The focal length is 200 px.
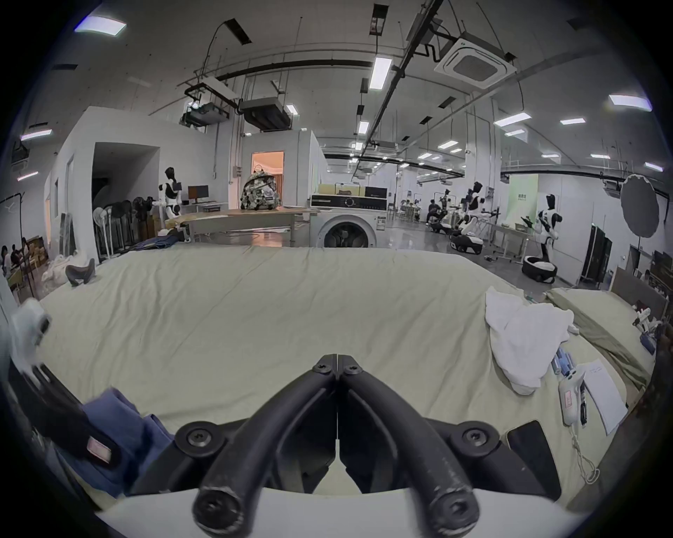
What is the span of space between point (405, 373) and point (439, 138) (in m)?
9.15

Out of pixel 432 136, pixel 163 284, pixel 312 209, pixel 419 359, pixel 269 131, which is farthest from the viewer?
pixel 432 136

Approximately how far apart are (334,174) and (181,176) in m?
5.57

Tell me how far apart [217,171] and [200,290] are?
634.9 centimetres

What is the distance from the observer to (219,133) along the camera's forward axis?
15.029 feet

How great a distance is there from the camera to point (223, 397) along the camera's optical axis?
21.9 centimetres

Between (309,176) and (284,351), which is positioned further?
(309,176)

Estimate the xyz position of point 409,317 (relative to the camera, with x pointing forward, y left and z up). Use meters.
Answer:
(0.429, -0.169, -0.112)

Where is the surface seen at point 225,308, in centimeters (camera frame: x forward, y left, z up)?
(42.4, 26.4, -9.5)

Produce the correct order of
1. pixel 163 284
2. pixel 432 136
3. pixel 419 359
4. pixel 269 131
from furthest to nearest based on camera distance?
pixel 432 136
pixel 269 131
pixel 163 284
pixel 419 359

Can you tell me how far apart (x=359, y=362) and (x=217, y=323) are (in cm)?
30.3

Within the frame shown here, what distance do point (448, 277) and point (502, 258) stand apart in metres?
4.36

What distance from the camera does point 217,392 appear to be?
0.736ft

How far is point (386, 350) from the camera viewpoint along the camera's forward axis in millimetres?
335

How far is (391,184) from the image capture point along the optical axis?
7219 millimetres

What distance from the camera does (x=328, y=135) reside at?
22.499 ft

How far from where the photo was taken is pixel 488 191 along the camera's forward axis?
15.892 feet

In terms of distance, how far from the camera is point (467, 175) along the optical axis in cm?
523.3

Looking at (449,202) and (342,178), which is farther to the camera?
(342,178)

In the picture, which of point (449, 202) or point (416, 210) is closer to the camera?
point (449, 202)

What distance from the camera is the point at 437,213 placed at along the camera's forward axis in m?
6.40

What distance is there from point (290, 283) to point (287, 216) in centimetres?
90.4

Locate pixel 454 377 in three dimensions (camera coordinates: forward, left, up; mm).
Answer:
(261, -196, -179)
